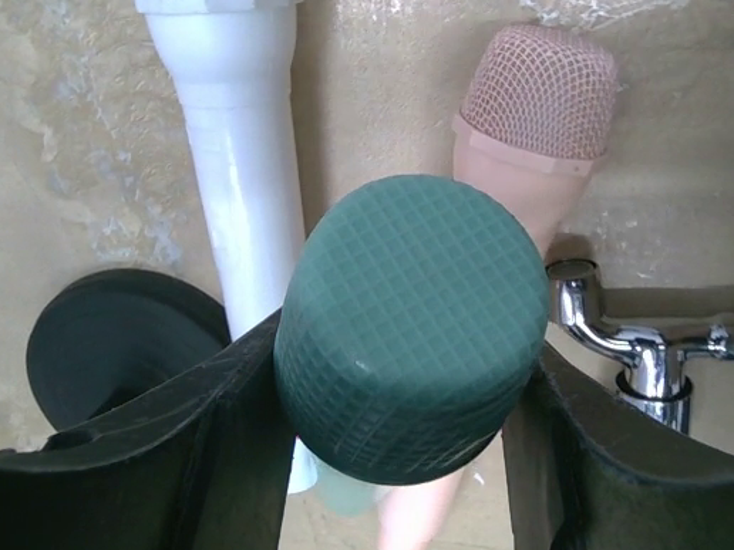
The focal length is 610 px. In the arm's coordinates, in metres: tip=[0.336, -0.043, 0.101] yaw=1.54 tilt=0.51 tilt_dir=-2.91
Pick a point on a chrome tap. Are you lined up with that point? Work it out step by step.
Chrome tap: pixel (650, 344)
Going straight down, the gripper lands at: (403, 321)
Error right in the picture: about 0.078 m
Error up in the picture: about -0.044 m
Picture right, in the arm's axes = (cos(yaw), sin(yaw)) = (cos(1.54), sin(1.54)) = (0.031, 1.000)
Picture up, in the arm's axes = (-sin(yaw), cos(yaw)) = (-1.000, 0.031)
Move = error right * picture right + error up * picture up = 0.078 * (0.031, 1.000) + (-0.044) * (-1.000, 0.031) = (0.046, 0.077) m
Goal = tip + move = (0.336, -0.043) + (0.046, 0.077) = (0.382, 0.034) m
Distance to move = sqrt(0.046^2 + 0.077^2) = 0.090 m
Lined up (within 0.02 m)? 0.090 >= 0.02, so no
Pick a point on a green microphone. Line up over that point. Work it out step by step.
Green microphone: pixel (416, 302)
Going straight down, the gripper lands at: (403, 321)
Error right in the picture: about 0.011 m
Error up in the picture: about 0.029 m
Picture right, in the arm's axes = (cos(yaw), sin(yaw)) = (cos(1.54), sin(1.54)) = (0.031, 1.000)
Picture up, in the arm's axes = (-sin(yaw), cos(yaw)) = (-1.000, 0.031)
Move = error right * picture right + error up * picture up = 0.011 * (0.031, 1.000) + 0.029 * (-1.000, 0.031) = (-0.029, 0.012) m
Goal = tip + move = (0.336, -0.043) + (-0.029, 0.012) = (0.307, -0.031) m
Distance to move = sqrt((-0.029)^2 + 0.012^2) = 0.031 m
Lined up to begin with (within 0.02 m)? 0.031 >= 0.02, so no
